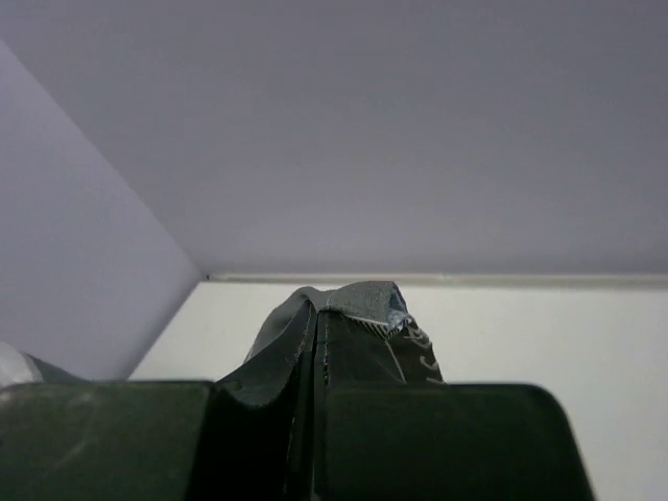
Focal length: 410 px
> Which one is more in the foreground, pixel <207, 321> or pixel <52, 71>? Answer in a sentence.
The closer one is pixel <52, 71>.
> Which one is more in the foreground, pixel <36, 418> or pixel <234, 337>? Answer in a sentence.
The closer one is pixel <36, 418>.
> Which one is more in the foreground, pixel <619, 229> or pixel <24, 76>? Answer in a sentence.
The closer one is pixel <619, 229>.
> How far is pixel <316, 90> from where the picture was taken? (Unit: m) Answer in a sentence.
That's 0.561m.
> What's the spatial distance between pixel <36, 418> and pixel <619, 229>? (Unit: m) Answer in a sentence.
That's roughly 0.661m.
